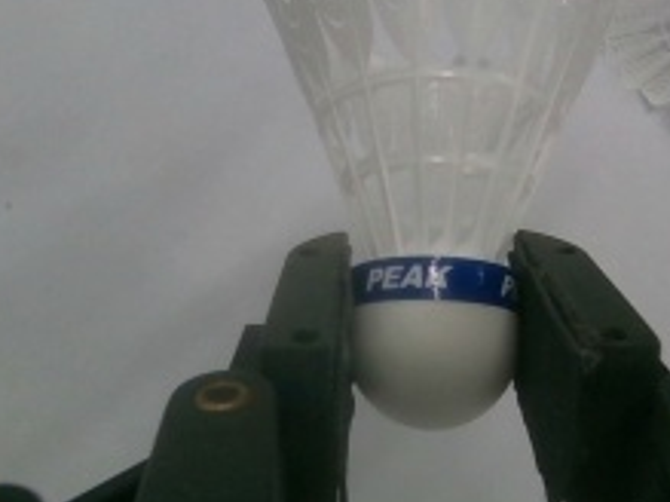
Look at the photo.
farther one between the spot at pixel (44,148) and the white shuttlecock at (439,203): the spot at pixel (44,148)
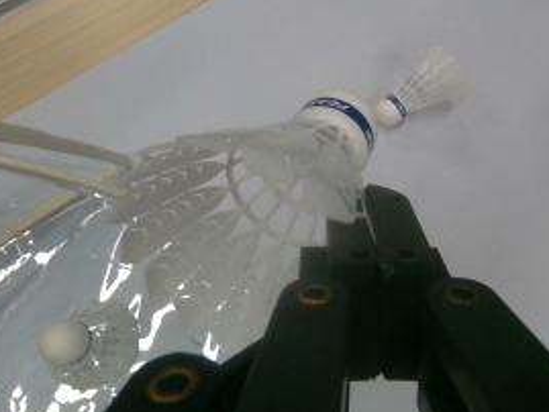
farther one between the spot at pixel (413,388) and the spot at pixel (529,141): the spot at pixel (529,141)
